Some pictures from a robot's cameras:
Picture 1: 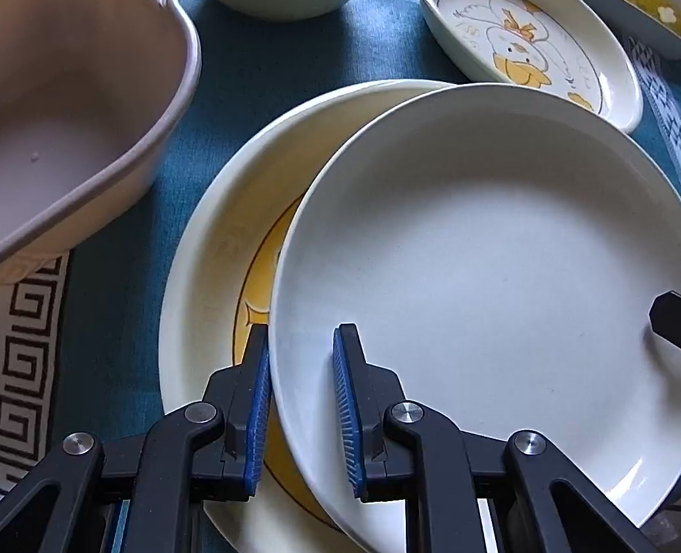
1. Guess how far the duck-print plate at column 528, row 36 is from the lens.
Around 22.0 cm.
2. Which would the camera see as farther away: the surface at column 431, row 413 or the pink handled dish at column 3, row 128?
The pink handled dish at column 3, row 128, it's more distant.
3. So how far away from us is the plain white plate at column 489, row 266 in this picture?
14.0 cm from the camera.
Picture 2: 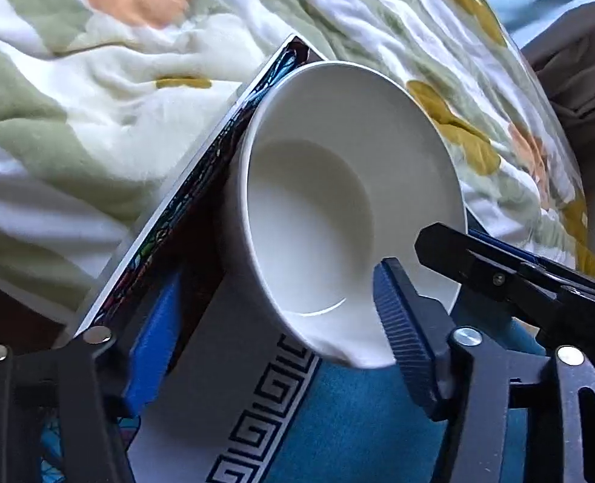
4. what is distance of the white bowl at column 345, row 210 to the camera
About 16.7 cm from the camera.
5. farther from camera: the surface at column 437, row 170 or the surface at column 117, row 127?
I'd go with the surface at column 117, row 127.
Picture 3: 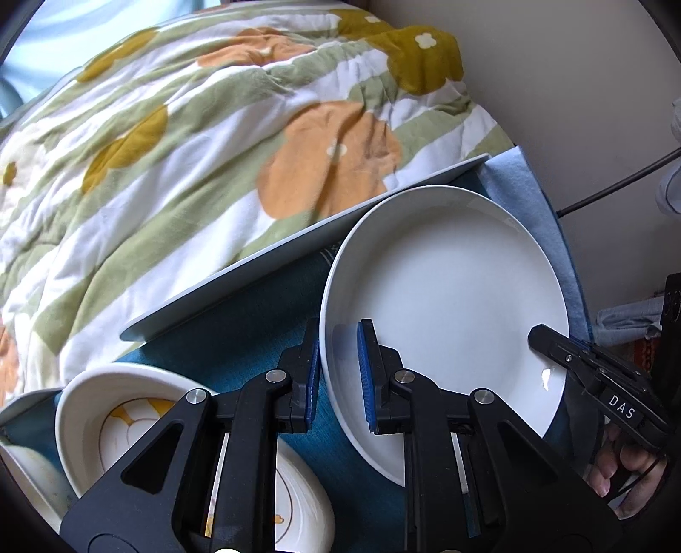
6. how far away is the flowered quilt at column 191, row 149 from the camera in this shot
The depth is 31.1 cm.
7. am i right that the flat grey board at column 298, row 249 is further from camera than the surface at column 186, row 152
Nope
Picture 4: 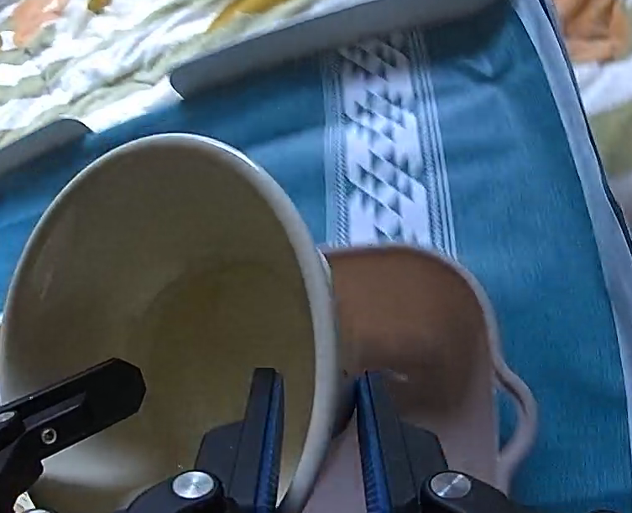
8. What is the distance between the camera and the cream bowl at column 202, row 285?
Roughly 16.6 cm from the viewpoint.
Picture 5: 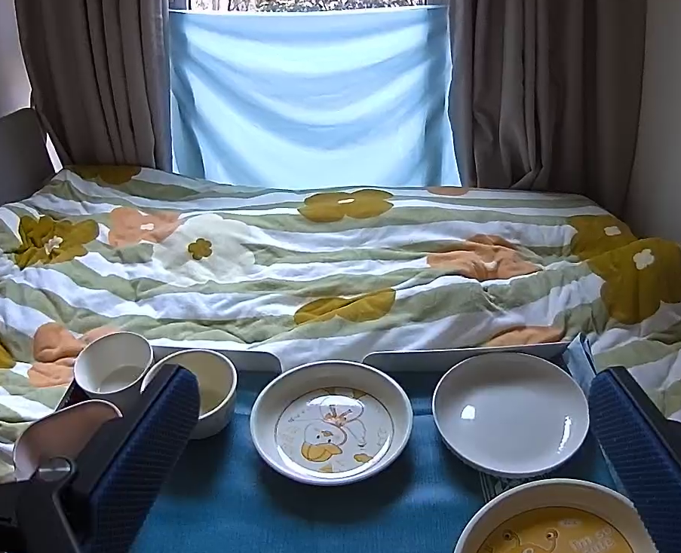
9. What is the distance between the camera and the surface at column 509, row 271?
That's 103.9 cm.
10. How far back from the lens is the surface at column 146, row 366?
Depth: 52.8 cm.
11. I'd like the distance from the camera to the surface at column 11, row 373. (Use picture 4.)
The depth is 13.7 cm.
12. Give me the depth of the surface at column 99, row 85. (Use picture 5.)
Its depth is about 136.4 cm.
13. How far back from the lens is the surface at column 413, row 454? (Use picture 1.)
I'd say 7.4 cm.
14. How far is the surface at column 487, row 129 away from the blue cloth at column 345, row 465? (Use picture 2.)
Straight line: 66.3 cm.
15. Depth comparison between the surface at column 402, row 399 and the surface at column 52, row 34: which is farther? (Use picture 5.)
The surface at column 52, row 34, I'd say.
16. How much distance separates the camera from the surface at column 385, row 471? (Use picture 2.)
Somewhere near 19.2 cm.
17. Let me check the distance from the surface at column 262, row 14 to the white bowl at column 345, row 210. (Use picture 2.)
Roughly 37.4 cm.
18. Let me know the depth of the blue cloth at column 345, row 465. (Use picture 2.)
The camera is 17.7 cm from the blue cloth at column 345, row 465.
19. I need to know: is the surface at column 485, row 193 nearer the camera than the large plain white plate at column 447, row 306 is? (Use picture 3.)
Nope
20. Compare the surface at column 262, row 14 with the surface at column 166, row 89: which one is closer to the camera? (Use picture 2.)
The surface at column 166, row 89.
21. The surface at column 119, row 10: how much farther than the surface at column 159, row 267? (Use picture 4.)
Roughly 71.7 cm farther from the camera.
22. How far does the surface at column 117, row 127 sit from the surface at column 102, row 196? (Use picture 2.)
I'd say 6.3 cm.
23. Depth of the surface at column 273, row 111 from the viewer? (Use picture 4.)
About 34.4 cm from the camera.
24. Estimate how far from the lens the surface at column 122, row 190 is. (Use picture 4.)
About 14.0 cm from the camera.
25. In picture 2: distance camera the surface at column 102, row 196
Somewhere near 26.7 cm.
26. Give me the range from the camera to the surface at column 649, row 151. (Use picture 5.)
Roughly 119.3 cm from the viewpoint.
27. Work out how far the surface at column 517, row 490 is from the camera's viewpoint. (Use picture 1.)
It's 6.2 cm away.
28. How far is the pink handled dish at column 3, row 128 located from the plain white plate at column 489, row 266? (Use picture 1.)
Close to 22.2 cm.
